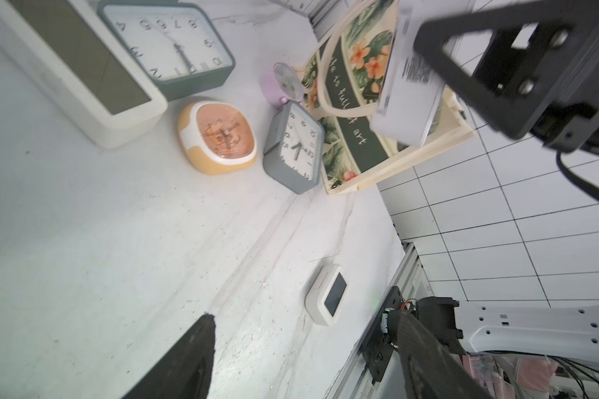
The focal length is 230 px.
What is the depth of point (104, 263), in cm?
21.8
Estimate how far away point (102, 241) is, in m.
0.222
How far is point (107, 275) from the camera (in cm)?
21.7
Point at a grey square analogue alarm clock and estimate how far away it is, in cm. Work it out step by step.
Location: (295, 140)
Edge pixels: (289, 188), (297, 103)
Size in pixels = sqrt((297 - 289)^2 + (188 - 103)^2) = 85 px
True size: about 15.4 cm
Distance = focal length * true size / size in pixels = 230 * 15.4 / 85 = 41.7 cm
